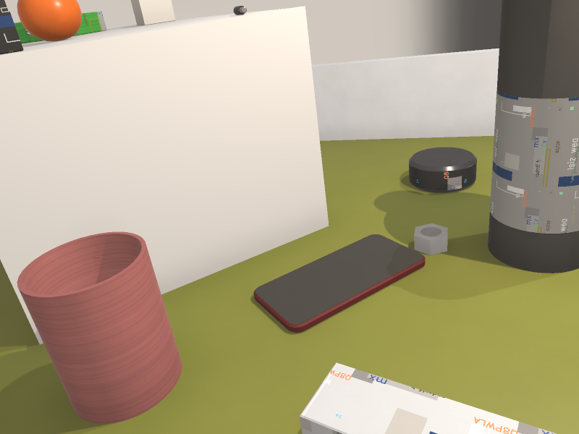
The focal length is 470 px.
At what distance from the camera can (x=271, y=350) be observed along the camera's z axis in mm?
371

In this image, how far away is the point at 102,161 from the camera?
0.40m

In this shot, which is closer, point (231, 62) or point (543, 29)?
point (543, 29)

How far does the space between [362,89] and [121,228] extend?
0.52 meters

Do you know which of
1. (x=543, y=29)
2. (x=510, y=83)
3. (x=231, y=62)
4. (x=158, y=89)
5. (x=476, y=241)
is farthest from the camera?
(x=476, y=241)

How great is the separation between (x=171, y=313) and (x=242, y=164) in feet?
0.52

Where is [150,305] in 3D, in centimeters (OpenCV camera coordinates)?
(-9.5, 6.1, 31.9)

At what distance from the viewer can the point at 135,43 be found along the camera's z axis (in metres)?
0.38

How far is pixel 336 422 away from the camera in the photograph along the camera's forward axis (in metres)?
0.25

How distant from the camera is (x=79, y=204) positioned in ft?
1.31

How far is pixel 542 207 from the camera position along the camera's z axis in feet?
1.28

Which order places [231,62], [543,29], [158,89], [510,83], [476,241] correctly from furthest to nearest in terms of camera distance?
[476,241], [231,62], [158,89], [510,83], [543,29]

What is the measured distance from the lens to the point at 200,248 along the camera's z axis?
473 mm

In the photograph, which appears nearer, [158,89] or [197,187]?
[158,89]

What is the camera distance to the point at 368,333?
1.225ft

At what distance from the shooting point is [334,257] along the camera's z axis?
1.544ft

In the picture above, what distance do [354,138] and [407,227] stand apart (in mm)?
356

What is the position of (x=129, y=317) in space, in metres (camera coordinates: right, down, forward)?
(-0.104, 0.066, 0.304)

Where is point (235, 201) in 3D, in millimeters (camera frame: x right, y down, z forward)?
(-55, -16, 477)

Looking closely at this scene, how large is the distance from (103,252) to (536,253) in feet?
1.19

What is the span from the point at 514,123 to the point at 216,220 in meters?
0.28

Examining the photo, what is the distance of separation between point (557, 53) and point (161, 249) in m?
0.37
